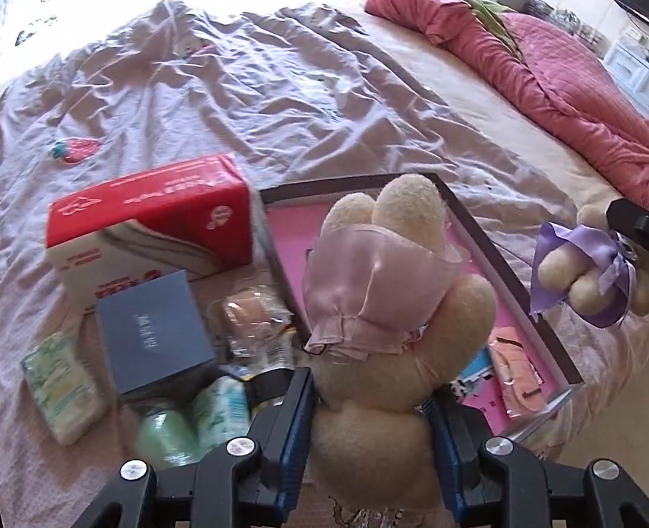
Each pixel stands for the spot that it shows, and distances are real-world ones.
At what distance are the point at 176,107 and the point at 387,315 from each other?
49.7cm

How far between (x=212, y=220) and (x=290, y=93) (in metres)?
0.355

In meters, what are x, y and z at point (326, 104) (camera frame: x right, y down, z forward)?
(-0.003, -0.262, 0.559)

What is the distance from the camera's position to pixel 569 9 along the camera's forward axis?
170.0cm

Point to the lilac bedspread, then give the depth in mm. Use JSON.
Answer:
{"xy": [233, 106], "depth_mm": 502}

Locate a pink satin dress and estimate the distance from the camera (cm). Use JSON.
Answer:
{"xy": [387, 308], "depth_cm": 9.7}

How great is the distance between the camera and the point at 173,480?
70 mm

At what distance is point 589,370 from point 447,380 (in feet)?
1.172

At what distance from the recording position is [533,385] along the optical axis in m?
0.273

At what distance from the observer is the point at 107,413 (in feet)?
0.749

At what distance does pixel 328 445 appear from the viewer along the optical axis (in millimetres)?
94

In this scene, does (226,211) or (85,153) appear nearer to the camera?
(226,211)

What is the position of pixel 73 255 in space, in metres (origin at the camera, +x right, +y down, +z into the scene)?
(-0.195, -0.009, 0.232)

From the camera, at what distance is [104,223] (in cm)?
24.0

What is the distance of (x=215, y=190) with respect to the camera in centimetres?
27.7

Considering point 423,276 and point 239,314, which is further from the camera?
point 239,314

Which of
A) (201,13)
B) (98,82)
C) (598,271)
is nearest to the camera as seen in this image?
(598,271)

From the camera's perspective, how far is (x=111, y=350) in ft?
0.678

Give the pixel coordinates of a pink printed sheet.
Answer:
(488,404)

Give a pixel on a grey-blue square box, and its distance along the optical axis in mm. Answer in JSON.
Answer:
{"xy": [153, 337], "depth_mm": 218}

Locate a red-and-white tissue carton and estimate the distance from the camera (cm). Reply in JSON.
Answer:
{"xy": [150, 231], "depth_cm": 25.8}

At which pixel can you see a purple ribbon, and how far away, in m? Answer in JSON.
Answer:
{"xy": [608, 243], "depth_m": 0.136}

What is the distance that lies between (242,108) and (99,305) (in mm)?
385
